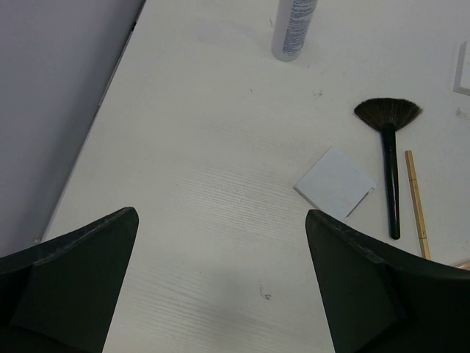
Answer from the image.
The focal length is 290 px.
**What is the separation between the fingertips and the tan pencil?**
Roughly 32.5cm.

**How far forward must the end effector still travel before its fingertips draw level with the big black brush?**
About 22.4cm, forward only.

**Does the white-capped bottle lie left or right of the jaws?**
The answer is right.

**How deep is the white-capped bottle relative to the fingertips, in the gripper's pointing direction?**
The white-capped bottle: 26.7cm.

